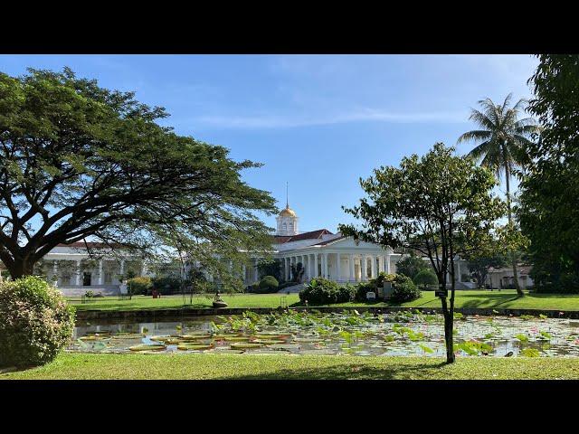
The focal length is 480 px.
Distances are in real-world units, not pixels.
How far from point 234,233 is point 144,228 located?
12.9 ft

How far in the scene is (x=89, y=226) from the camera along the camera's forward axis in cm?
2000

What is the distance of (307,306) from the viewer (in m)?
26.3

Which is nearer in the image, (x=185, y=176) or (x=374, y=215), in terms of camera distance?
(x=374, y=215)

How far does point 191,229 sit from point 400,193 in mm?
12955

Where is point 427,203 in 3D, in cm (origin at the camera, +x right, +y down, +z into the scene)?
(235, -22, 817)

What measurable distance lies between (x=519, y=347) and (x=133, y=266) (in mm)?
18927

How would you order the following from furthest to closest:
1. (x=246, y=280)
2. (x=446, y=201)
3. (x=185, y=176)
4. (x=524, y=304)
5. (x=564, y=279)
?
(x=246, y=280)
(x=564, y=279)
(x=524, y=304)
(x=185, y=176)
(x=446, y=201)

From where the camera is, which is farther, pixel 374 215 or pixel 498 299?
pixel 498 299

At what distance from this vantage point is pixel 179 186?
62.1 ft

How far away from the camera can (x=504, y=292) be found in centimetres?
3772

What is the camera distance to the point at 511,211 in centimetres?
839

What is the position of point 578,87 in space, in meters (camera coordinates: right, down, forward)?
(3.72, -1.67, 6.16)

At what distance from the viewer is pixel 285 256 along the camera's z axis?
73.5m

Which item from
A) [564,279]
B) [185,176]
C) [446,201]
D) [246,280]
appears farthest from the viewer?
[246,280]

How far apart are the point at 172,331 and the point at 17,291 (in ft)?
29.9

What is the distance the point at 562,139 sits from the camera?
6762 mm

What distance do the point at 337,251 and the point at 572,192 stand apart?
5967 centimetres

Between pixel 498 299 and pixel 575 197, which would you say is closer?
pixel 575 197

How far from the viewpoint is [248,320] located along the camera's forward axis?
1700 centimetres

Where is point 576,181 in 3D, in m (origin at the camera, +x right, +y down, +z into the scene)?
(3.84, -0.48, 6.41)

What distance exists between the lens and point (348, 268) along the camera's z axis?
7175 centimetres

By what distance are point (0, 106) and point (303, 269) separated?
54.3 m
